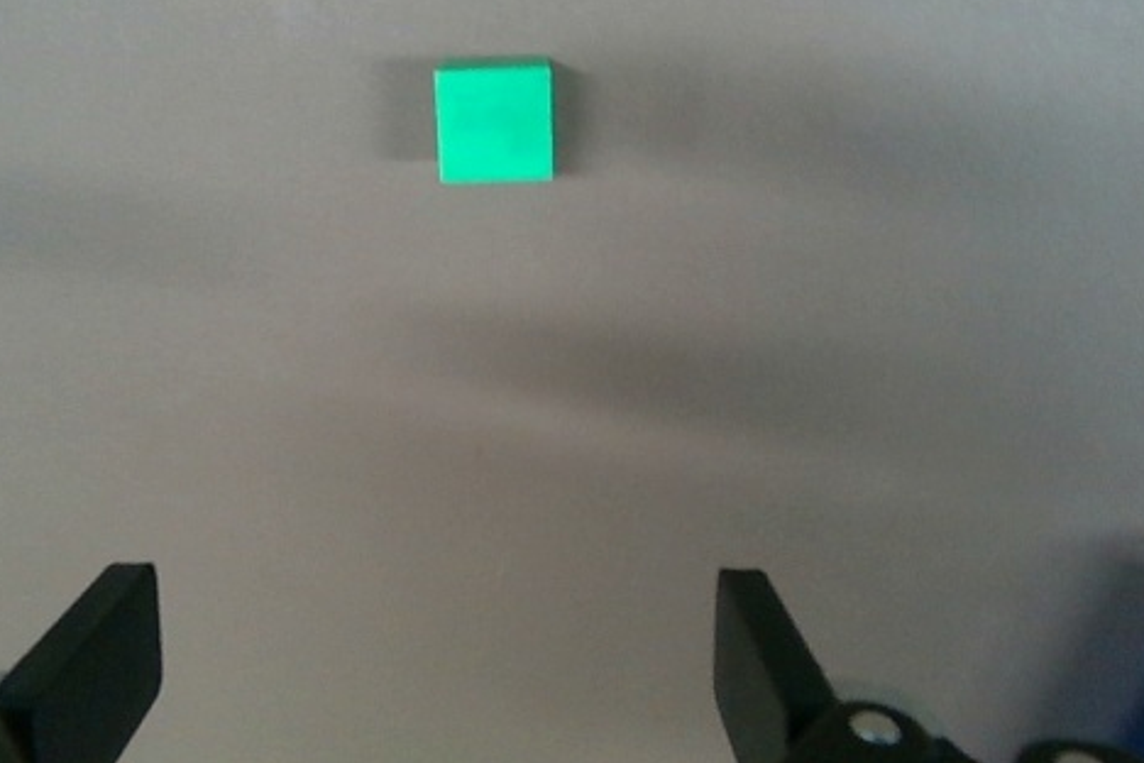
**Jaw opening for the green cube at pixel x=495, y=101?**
3.4 centimetres.

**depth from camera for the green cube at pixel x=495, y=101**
28.2 centimetres.

